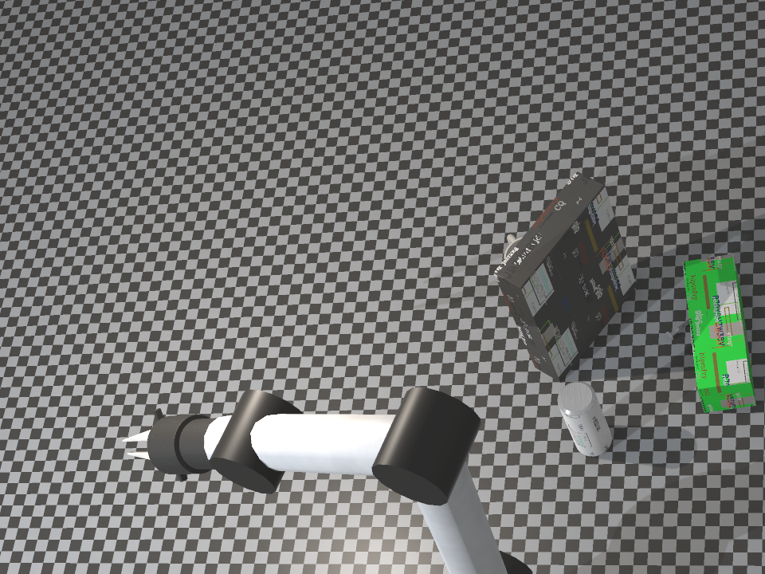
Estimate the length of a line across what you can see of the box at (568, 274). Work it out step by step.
Real size ≈ 21.3 cm
Endpoints: (521, 335), (614, 216)
Size in the image = sqrt((614 - 521)^2 + (335 - 216)^2) = 151 px
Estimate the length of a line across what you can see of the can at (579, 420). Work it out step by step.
Real size ≈ 5.1 cm
Endpoints: (567, 426), (602, 412)
Size in the image = sqrt((602 - 567)^2 + (426 - 412)^2) = 38 px
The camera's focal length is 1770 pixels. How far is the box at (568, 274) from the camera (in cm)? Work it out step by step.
Depth = focal length * real size / size in the image = 1770 * 21.3 / 151 = 249.7 cm
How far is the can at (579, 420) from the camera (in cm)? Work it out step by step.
Depth = focal length * real size / size in the image = 1770 * 5.1 / 38 = 237.6 cm
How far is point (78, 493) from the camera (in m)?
2.740
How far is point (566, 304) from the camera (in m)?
2.504
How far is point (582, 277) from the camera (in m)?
2.504
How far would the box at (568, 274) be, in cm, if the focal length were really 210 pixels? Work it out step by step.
Depth = focal length * real size / size in the image = 210 * 21.3 / 151 = 29.6 cm
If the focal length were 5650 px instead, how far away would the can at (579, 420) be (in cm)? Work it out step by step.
Depth = focal length * real size / size in the image = 5650 * 5.1 / 38 = 758.3 cm
